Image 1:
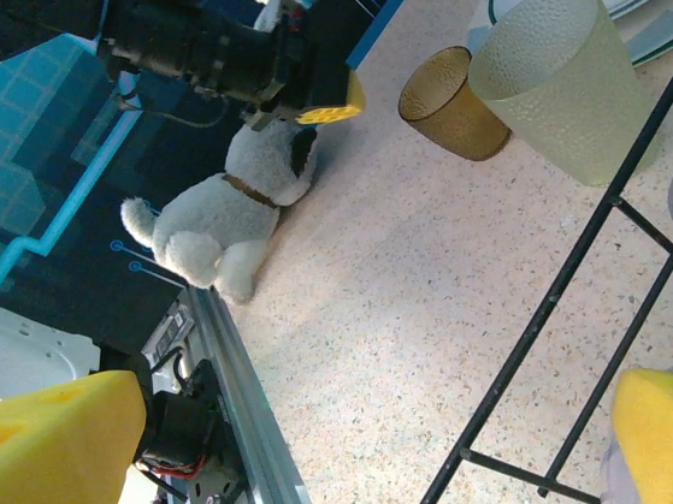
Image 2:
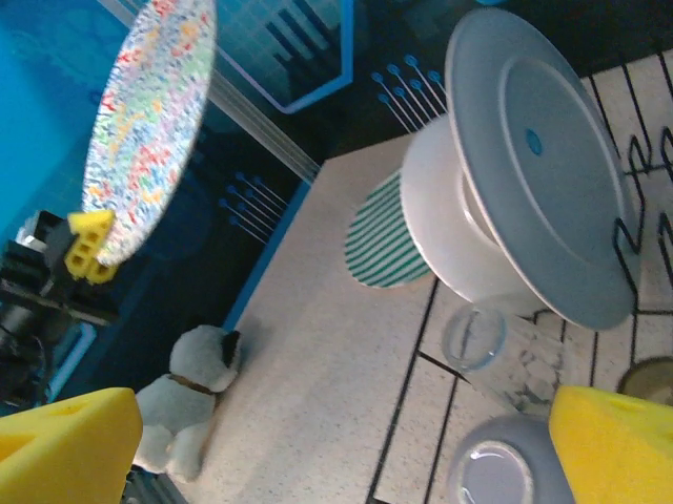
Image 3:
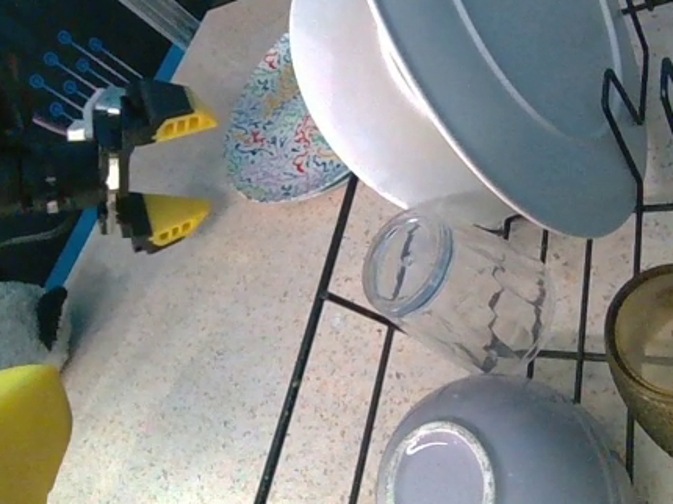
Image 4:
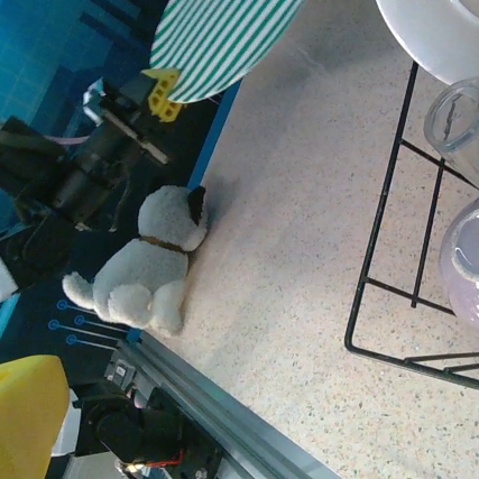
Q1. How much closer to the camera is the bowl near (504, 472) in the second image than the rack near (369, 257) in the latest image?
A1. 5.2 cm

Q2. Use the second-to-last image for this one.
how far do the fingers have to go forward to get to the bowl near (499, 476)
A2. 8.9 cm

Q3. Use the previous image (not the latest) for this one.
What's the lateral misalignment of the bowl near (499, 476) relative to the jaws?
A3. 5.1 cm to the right

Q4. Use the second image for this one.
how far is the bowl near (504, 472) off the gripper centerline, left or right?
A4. 10.2 cm to the right

